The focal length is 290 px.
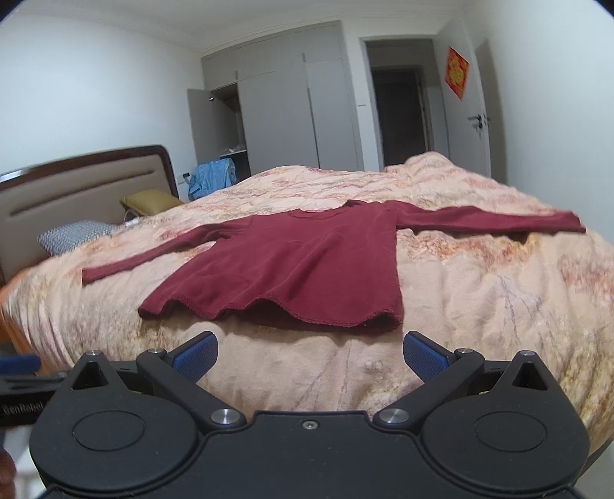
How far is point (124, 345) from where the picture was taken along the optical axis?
1.118ft

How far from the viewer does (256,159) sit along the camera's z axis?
318.6 cm

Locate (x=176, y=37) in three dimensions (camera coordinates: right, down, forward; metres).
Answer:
(-1.509, -2.571, 2.214)

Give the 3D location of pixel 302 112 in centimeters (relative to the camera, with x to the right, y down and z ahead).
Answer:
(-8.2, -168.5, 287.2)

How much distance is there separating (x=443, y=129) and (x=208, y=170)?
3340 millimetres

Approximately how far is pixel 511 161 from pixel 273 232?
8.441ft

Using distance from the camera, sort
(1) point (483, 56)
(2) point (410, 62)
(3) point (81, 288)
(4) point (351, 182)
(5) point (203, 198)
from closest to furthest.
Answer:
1. (3) point (81, 288)
2. (4) point (351, 182)
3. (5) point (203, 198)
4. (1) point (483, 56)
5. (2) point (410, 62)

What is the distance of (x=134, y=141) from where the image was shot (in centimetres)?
204.3

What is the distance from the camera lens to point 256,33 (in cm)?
259.0

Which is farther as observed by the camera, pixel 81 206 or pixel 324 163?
pixel 324 163

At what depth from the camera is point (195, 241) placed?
25.06 inches

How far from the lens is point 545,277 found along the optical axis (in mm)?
283

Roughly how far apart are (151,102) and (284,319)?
291.0 centimetres

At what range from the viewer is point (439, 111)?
3.56 m

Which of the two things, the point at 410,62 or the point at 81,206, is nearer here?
the point at 81,206

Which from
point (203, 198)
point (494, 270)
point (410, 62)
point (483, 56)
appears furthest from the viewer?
point (410, 62)

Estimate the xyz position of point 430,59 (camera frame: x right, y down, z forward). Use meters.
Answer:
(1.759, -3.008, 3.157)

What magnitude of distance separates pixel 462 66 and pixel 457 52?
16.9 cm

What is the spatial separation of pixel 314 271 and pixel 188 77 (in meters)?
3.47

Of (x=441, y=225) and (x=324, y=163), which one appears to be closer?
(x=441, y=225)

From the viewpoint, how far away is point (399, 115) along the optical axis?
13.136 feet

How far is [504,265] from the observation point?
353 mm

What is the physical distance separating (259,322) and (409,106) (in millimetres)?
4711
